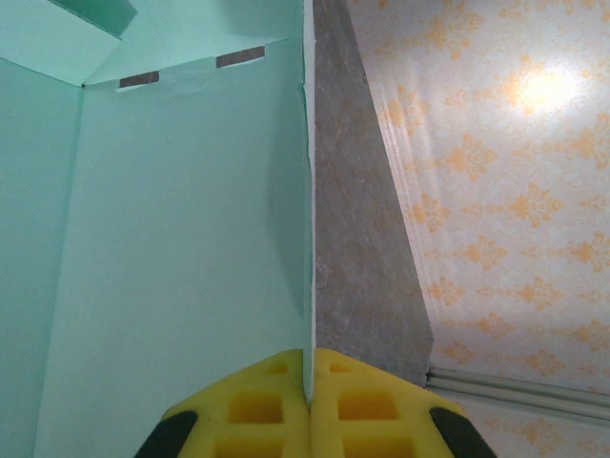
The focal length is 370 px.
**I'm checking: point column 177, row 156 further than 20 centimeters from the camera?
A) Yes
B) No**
B

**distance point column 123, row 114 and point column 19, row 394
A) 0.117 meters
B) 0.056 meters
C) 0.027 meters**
A

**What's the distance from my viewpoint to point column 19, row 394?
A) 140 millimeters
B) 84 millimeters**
A

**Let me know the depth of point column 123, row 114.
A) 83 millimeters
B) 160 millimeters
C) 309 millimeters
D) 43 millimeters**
B

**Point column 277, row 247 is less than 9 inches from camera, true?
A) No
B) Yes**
B

